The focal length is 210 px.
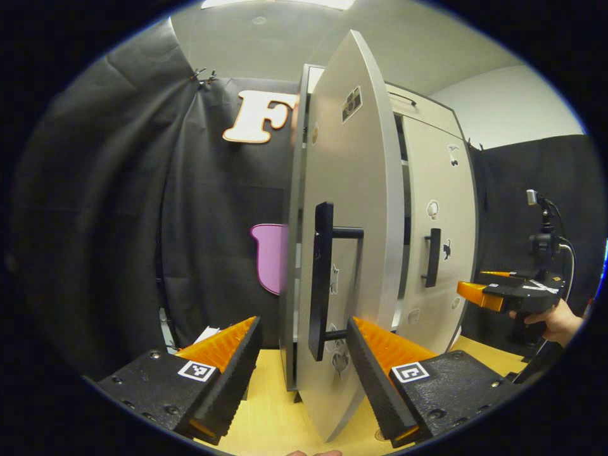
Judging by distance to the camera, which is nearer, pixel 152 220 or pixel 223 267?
pixel 152 220

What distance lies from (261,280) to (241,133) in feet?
1.948

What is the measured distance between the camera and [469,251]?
1.318 ft

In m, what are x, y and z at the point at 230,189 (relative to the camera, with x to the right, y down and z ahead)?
(-0.248, -0.149, 0.637)

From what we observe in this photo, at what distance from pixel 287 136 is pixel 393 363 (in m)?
0.764

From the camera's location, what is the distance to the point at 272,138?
2.179 ft

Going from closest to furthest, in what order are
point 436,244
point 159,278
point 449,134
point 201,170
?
point 436,244 → point 449,134 → point 159,278 → point 201,170

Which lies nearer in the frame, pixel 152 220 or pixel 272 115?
pixel 152 220

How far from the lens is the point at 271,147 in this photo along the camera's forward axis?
664 mm

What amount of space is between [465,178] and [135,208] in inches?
36.67

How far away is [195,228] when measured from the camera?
598 millimetres

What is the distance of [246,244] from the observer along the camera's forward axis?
65.1 centimetres

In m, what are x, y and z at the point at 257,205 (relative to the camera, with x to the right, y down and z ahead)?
(-0.155, -0.085, 0.657)

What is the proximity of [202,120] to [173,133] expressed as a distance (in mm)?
145

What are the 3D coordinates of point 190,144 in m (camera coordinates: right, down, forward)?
(-0.401, -0.333, 0.576)

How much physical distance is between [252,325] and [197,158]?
2.213ft

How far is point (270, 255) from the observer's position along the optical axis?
660 mm

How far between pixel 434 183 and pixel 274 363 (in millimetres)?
833

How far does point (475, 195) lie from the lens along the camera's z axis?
414 mm

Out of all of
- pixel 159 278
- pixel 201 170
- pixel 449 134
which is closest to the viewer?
pixel 449 134

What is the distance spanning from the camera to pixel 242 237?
2.126 feet

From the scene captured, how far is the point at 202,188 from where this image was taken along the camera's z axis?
0.610m

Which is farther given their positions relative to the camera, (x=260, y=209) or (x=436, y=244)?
(x=260, y=209)
